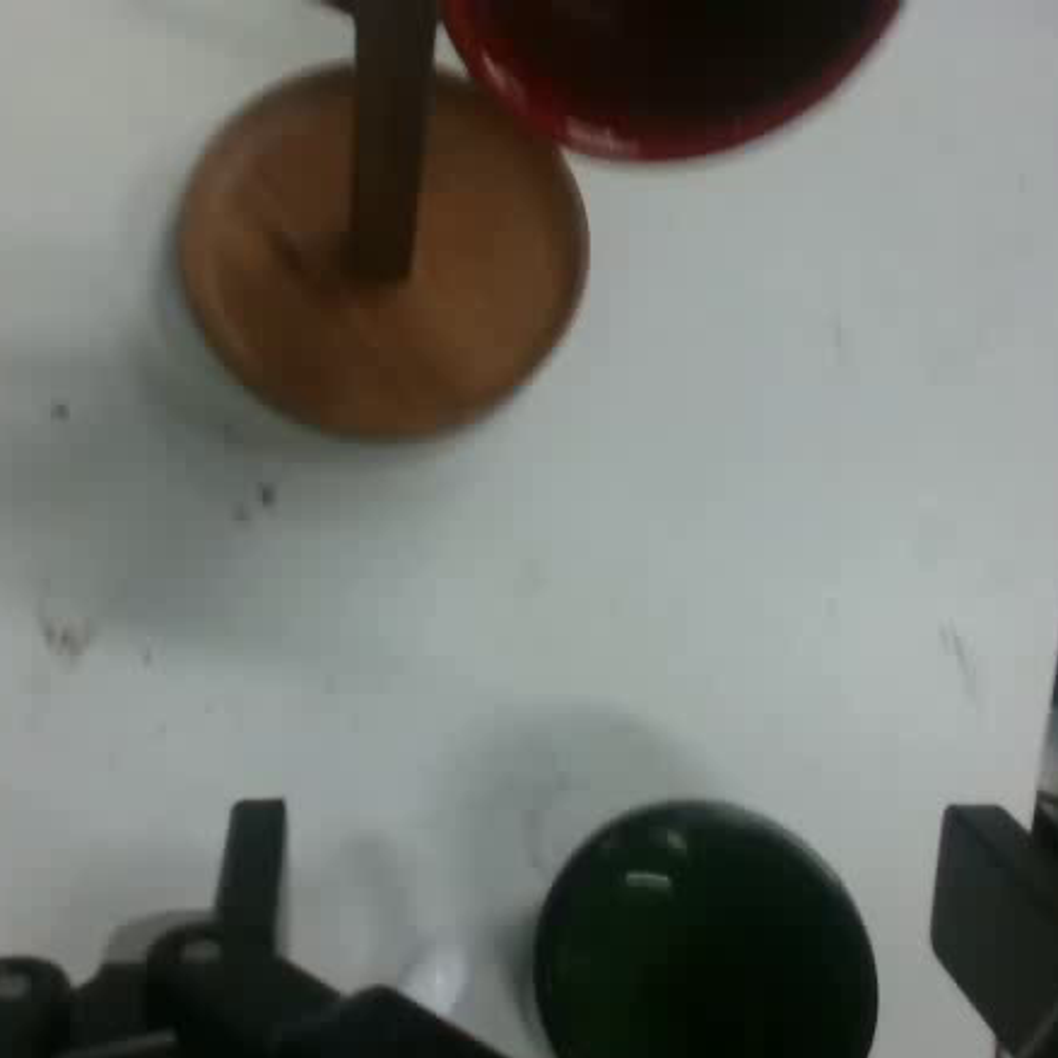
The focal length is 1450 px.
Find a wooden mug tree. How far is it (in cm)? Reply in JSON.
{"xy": [389, 242], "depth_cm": 49.7}
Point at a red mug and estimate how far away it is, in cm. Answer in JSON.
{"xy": [618, 78], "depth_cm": 33.4}
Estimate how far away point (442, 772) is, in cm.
48.9
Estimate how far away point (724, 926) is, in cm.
45.4
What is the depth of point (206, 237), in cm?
53.0
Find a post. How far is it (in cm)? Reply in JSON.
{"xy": [389, 78], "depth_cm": 40.2}
